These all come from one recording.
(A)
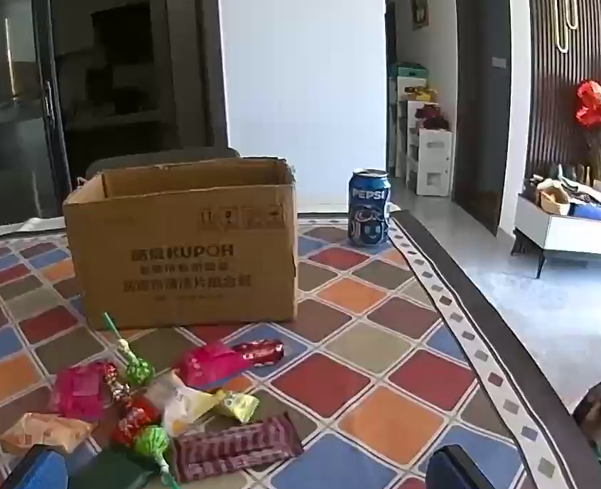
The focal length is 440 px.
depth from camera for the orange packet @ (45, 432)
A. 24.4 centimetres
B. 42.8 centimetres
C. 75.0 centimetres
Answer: A
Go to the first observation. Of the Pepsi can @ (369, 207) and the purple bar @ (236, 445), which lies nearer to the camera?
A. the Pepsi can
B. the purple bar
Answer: B
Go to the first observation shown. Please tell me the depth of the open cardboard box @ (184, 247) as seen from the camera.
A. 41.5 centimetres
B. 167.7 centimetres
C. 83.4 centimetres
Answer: A
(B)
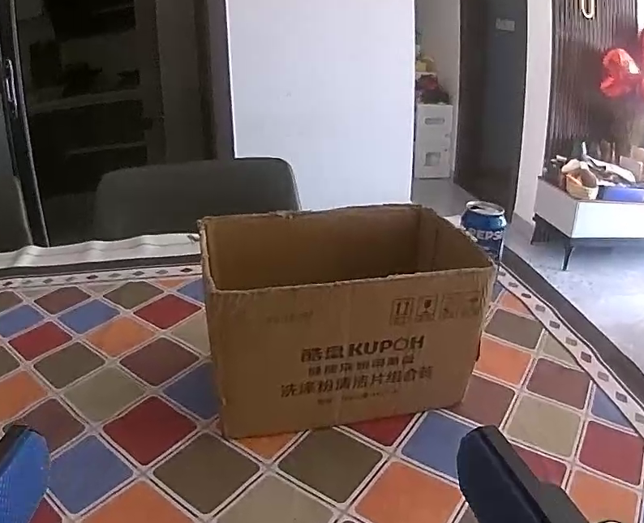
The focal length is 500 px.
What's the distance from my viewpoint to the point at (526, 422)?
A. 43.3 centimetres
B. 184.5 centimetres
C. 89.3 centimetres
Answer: A
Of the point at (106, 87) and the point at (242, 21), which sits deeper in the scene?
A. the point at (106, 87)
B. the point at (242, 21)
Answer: A
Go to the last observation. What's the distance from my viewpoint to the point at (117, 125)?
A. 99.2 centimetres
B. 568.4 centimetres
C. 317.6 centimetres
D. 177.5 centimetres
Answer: C
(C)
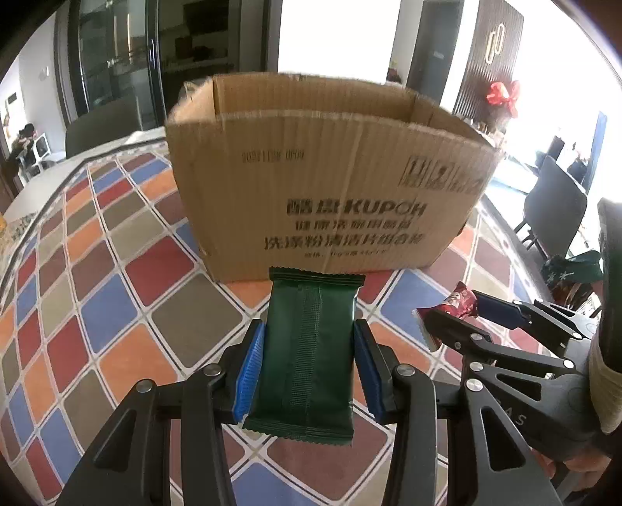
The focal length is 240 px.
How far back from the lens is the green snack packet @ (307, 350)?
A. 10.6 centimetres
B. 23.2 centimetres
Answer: A
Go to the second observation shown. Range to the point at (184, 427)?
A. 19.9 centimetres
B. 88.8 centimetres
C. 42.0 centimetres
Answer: C
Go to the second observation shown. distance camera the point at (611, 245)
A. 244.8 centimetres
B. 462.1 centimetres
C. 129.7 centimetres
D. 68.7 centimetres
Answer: A
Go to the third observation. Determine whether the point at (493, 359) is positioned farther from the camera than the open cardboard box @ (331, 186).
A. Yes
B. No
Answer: B
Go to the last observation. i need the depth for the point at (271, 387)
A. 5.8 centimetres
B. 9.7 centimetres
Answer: B
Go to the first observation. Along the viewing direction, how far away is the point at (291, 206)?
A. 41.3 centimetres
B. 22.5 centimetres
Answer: A
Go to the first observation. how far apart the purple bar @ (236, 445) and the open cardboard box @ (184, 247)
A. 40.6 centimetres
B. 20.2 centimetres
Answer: B
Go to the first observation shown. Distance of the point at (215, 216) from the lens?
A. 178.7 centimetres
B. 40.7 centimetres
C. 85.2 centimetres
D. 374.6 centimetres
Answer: B
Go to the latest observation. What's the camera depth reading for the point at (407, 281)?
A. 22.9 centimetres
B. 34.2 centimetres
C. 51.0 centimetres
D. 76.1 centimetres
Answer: A
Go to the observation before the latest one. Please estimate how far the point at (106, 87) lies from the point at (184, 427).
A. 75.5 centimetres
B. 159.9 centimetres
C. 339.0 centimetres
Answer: C
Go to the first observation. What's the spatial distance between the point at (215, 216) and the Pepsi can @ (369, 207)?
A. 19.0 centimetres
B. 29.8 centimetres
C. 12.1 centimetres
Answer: B
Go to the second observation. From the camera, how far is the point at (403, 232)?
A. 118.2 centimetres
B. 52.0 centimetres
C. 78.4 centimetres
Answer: B
